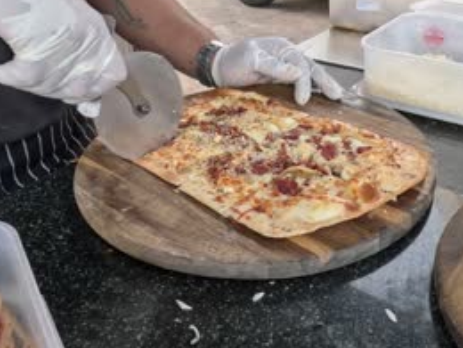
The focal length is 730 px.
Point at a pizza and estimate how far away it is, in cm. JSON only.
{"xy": [280, 165], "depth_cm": 75.4}
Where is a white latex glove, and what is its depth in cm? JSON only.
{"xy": [271, 68], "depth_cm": 84.4}
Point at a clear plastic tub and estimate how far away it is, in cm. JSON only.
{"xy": [454, 65], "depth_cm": 80.1}
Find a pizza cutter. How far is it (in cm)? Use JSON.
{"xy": [120, 106], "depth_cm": 75.9}
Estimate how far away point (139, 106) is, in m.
0.769
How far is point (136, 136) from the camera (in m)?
0.764
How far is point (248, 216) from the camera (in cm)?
66.8
